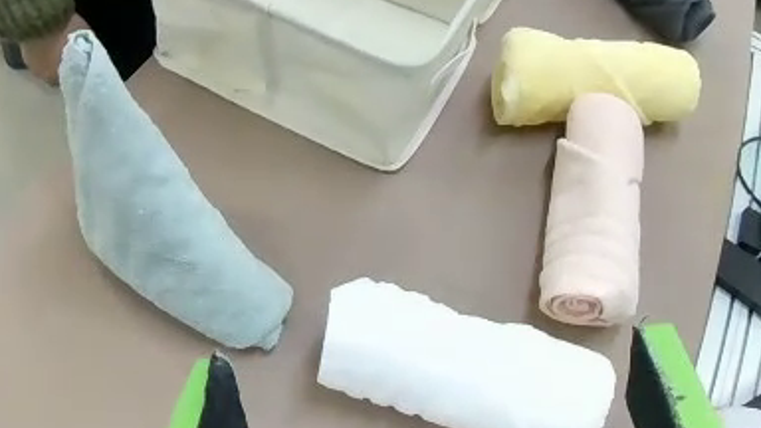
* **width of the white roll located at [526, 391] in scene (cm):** 8.2
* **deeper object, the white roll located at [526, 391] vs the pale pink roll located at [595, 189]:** pale pink roll
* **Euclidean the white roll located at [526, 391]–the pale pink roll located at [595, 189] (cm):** 18.9
